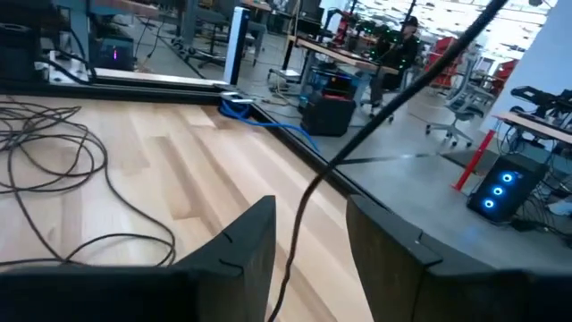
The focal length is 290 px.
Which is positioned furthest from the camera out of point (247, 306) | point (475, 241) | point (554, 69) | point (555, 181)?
point (554, 69)

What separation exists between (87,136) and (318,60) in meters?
3.47

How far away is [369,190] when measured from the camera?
2.23 metres

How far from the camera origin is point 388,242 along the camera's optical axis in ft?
0.23

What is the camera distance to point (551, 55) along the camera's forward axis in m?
3.39

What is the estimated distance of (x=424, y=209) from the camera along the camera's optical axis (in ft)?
7.14

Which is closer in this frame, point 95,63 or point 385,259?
point 385,259

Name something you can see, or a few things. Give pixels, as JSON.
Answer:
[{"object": "strand", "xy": [354, 141]}]

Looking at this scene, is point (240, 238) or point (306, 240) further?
point (306, 240)

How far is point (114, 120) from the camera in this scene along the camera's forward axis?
429 mm

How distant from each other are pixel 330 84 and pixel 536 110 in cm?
189.4

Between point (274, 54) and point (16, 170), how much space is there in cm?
502.4

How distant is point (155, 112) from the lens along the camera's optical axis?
0.49 m

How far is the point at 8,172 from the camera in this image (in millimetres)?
278

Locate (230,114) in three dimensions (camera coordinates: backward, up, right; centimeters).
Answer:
(-55.7, 8.5, -10.6)

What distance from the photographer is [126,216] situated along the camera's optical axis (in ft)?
0.88

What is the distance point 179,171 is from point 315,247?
19.0cm

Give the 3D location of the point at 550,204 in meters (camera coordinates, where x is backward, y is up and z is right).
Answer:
(-2.642, -0.425, 2.464)
